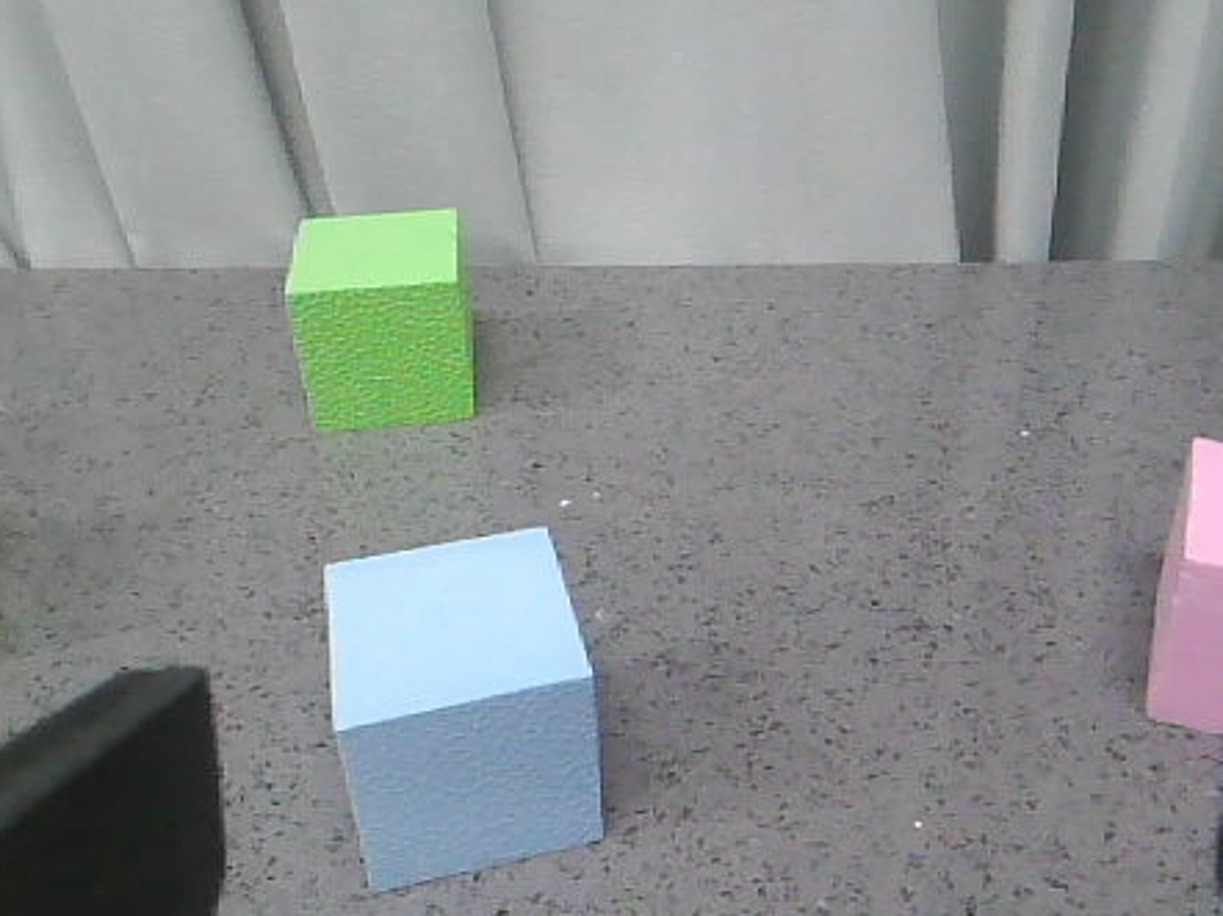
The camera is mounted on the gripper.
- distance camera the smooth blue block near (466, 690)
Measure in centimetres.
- 32.0 cm
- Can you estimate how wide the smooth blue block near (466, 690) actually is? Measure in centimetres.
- 6.0 cm
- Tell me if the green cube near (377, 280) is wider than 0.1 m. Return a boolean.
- false
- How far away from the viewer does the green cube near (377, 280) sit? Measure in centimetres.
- 49.0 cm
